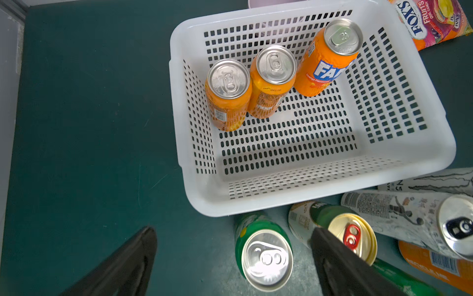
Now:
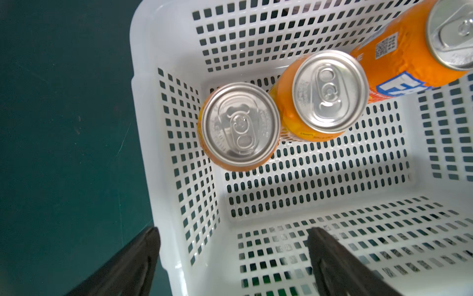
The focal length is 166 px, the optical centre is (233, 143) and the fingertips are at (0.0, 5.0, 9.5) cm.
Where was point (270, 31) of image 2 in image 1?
[249, 46]
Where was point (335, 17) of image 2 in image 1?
[288, 39]
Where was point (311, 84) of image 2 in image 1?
[266, 61]
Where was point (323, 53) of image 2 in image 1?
[272, 47]
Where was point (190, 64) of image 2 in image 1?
[200, 65]
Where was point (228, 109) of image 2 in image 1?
[222, 72]
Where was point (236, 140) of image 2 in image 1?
[226, 86]
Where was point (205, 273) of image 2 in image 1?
[206, 187]
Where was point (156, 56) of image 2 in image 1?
[182, 53]
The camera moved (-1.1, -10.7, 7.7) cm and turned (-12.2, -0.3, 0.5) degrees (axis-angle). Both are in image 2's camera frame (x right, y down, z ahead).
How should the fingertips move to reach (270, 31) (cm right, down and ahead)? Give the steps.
Match in image 1: (249, 46)
Lens distortion: small, but non-square pixels can throw off triangulation
Estimated depth ≈ 17.6 cm
Right of the camera ≈ 3.9 cm
Down from the camera ≈ -11.1 cm
Offset = (right, down, depth) - fingertips = (3.9, -11.1, 17.6) - (0.0, 5.0, 9.5) = (3.9, -16.1, 8.1) cm
Between the fingers? no
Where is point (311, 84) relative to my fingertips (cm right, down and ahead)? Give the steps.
Match in image 1: (266, 61)
Lens distortion: small, but non-square pixels can throw off triangulation
Estimated depth ≈ 11.7 cm
Right of the camera ≈ 5.5 cm
Down from the camera ≈ -3.9 cm
Offset = (right, down, depth) - fingertips = (5.5, -3.9, 11.7) - (0.0, 5.0, 9.5) = (5.5, -8.9, 2.2) cm
Between the fingers? no
